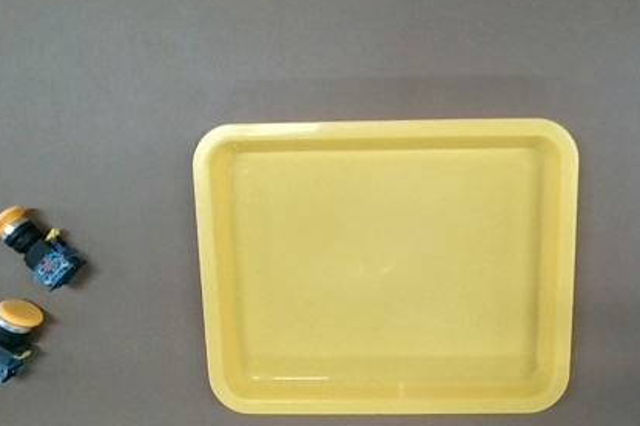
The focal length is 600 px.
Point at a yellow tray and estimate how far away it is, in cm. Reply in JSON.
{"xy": [386, 261], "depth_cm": 55.9}
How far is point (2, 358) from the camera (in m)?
0.56
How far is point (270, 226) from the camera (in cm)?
55.6
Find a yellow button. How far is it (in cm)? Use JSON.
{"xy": [19, 312], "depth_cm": 55.4}
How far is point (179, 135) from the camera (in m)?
0.54
